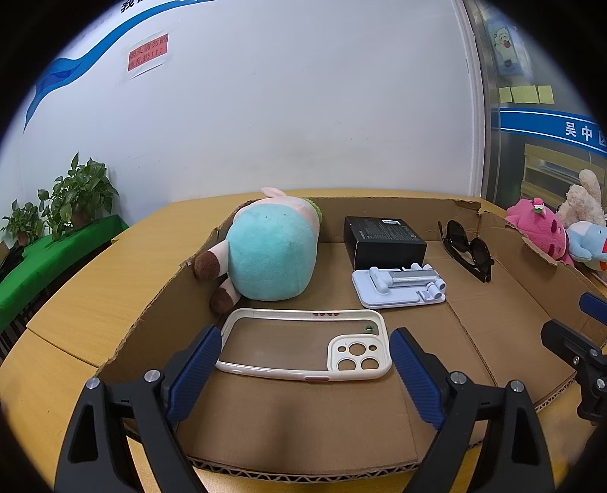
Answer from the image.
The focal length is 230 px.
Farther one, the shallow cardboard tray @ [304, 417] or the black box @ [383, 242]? The black box is the more distant one.
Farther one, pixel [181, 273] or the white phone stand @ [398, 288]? The white phone stand @ [398, 288] is the more distant one.
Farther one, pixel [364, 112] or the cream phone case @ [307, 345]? Pixel [364, 112] is the more distant one.
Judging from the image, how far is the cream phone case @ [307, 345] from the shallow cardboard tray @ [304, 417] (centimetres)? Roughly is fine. My estimate is 7 centimetres.
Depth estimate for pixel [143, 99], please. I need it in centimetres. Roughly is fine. Roughly 61 centimetres from the viewpoint.
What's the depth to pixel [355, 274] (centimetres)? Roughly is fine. I'd estimate 26 centimetres.
